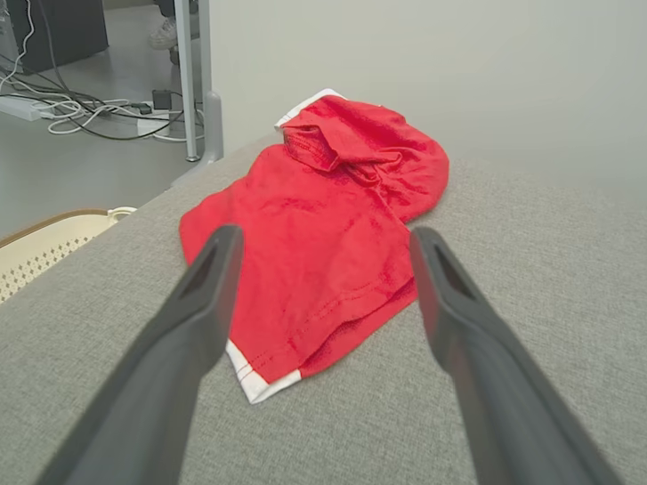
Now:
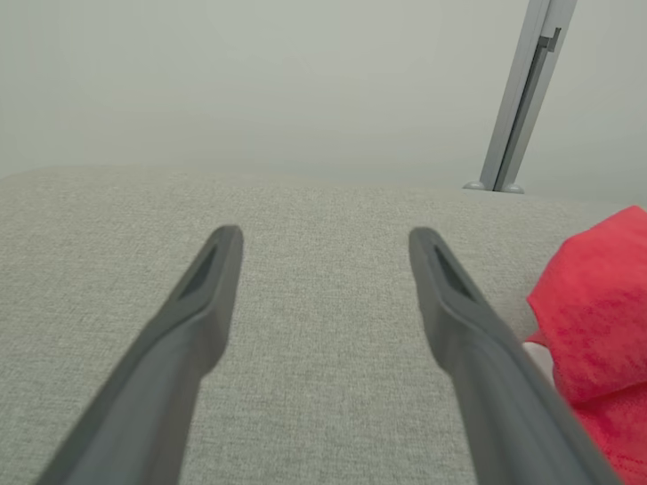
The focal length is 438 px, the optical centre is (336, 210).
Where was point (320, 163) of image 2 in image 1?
[529, 168]
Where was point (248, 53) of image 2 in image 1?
[486, 55]
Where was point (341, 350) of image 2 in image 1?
[610, 310]
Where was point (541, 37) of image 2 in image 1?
out of view
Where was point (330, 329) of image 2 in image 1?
[597, 292]
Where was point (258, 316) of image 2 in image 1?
[530, 267]
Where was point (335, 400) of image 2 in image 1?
[610, 344]
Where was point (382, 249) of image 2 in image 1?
[636, 243]
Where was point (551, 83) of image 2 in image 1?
out of view
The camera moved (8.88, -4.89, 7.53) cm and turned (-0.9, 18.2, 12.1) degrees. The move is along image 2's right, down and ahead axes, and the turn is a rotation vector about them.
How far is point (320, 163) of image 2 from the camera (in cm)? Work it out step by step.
In image 1: (529, 168)
Lens distortion: small
With the camera's turn undone = (529, 168) rotated by (0.9, -18.2, -12.1) degrees = (368, 142)
Parallax in x = 368 - 320 = 48 px
Pixels from centre = 368 - 336 = 32 px
Depth = (focal length * move right - pixels from centre * move ahead) / parallax = (438 * 8.88 - 32 * 7.53) / 48 = (3889.44 - 240.96) / 48 = 3648.48 / 48 = 76.0 cm
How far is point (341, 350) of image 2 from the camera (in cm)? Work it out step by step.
In image 1: (610, 310)
Lens distortion: small
With the camera's turn undone = (610, 310) rotated by (0.9, -18.2, -12.1) degrees = (456, 252)
Parallax in x = 456 - 341 = 115 px
Pixels from centre = 456 - 336 = 120 px
Depth = (focal length * move right - pixels from centre * move ahead) / parallax = (438 * 8.88 - 120 * 7.53) / 115 = (3889.44 - 903.6) / 115 = 2985.84 / 115 = 26.0 cm
